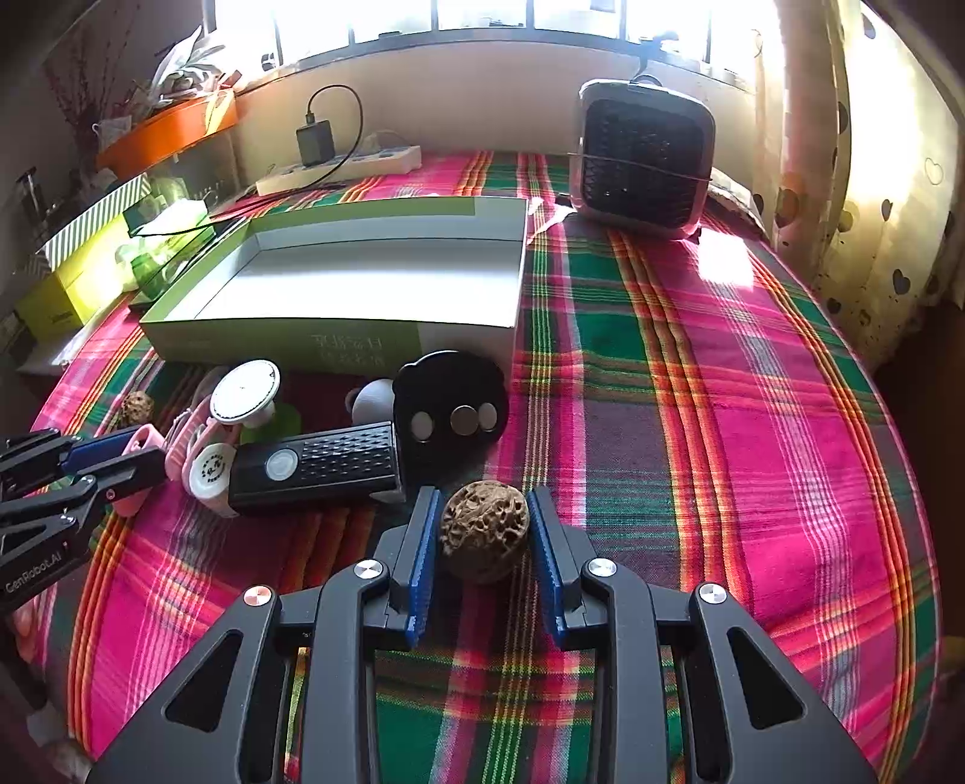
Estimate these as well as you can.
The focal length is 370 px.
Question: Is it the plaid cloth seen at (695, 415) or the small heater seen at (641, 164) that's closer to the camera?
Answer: the plaid cloth

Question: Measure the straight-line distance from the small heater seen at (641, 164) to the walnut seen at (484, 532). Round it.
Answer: 28 centimeters

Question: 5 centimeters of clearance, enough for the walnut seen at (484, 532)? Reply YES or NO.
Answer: YES

